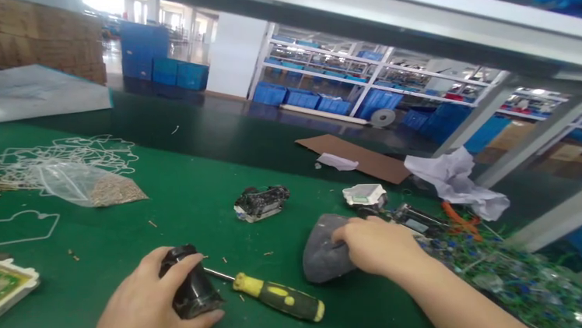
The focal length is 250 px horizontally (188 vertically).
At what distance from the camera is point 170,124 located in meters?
3.48

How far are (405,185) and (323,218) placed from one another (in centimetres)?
49.6

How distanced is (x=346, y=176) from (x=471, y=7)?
549 mm

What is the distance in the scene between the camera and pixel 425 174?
0.77 m

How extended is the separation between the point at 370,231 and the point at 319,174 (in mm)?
450

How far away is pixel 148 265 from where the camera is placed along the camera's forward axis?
0.25 m

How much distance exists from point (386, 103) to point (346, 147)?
4066 mm

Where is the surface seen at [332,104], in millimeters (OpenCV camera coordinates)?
(700, -1406, 4431)

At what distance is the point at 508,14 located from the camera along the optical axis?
30.0 cm

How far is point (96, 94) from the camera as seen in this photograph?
2.301 ft

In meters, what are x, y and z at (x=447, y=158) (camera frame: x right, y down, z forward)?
(0.414, -0.021, 0.739)

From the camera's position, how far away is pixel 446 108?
4475 mm

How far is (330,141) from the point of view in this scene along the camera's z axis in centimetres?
97.5

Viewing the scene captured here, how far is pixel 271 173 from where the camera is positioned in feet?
2.18

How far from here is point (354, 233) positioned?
0.31 metres

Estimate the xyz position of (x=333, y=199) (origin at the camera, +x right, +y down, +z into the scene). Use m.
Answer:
(0.097, 0.110, 0.617)
